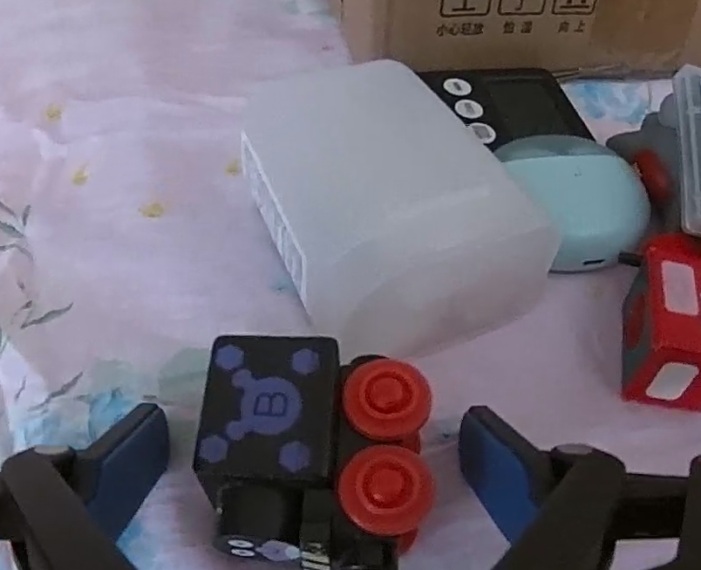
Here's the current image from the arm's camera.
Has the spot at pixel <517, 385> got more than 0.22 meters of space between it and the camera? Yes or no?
No.
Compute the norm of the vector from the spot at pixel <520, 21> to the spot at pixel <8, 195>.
0.203 meters.
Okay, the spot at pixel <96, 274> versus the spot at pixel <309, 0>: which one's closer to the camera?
The spot at pixel <96, 274>.
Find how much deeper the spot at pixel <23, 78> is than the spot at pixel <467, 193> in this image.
0.085 meters.
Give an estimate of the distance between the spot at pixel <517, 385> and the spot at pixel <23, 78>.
0.233 meters.
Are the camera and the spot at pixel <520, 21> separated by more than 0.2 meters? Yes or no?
Yes.
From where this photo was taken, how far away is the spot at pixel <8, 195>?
0.202 meters.
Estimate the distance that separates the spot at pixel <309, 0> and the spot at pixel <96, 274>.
0.184 meters.
